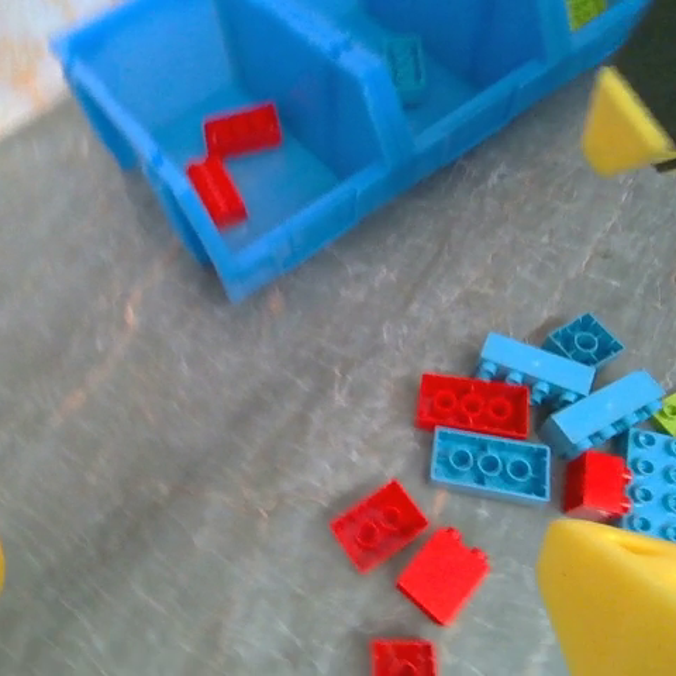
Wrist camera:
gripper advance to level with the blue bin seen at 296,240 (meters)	0.305
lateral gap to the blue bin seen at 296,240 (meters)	0.019 to the right
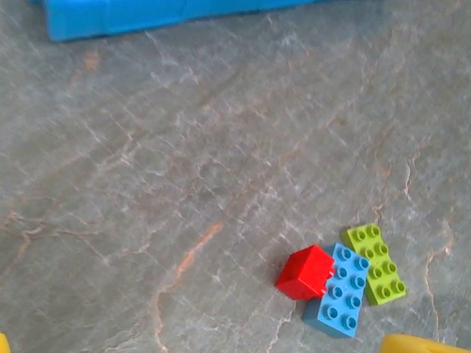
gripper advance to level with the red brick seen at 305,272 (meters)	0.143
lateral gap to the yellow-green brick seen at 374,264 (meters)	0.148 to the right
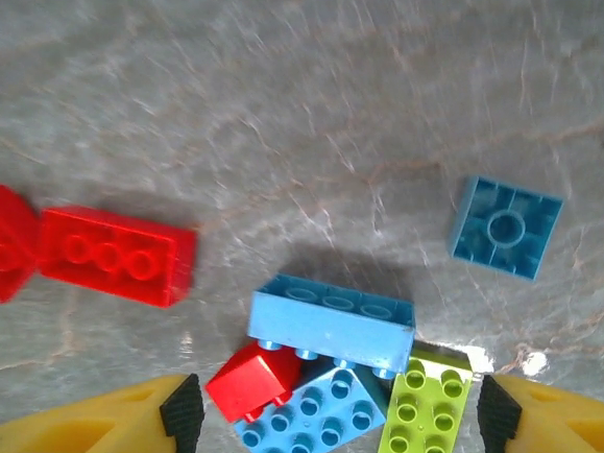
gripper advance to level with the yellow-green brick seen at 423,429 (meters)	0.056
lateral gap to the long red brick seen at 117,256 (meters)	0.099 to the left
